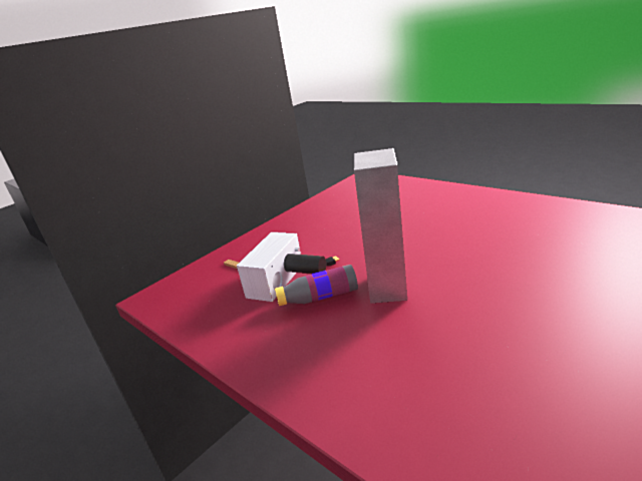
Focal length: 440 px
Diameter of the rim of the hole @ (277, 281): 0.034 m
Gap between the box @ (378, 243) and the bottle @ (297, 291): 0.018 m
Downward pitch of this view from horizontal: 27°
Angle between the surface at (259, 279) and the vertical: 0°
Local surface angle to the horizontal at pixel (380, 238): 90°
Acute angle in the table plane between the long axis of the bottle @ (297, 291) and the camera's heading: 81°
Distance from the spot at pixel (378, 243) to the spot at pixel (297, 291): 0.158 m
